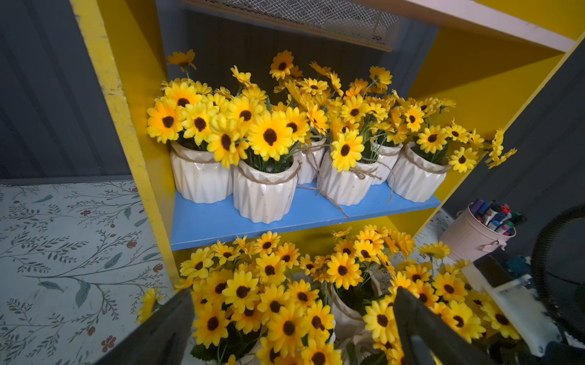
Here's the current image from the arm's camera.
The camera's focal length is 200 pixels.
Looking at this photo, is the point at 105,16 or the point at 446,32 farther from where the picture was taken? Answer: The point at 446,32 is deeper.
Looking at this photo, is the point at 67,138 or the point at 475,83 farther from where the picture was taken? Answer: The point at 67,138 is deeper.
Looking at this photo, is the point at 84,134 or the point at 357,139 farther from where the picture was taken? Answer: The point at 84,134 is deeper.
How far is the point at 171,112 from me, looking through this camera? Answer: It's 185 mm away.
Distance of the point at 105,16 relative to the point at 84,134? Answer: Roughly 479 mm in a straight line.
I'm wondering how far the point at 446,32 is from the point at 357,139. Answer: Somewhere around 376 mm.
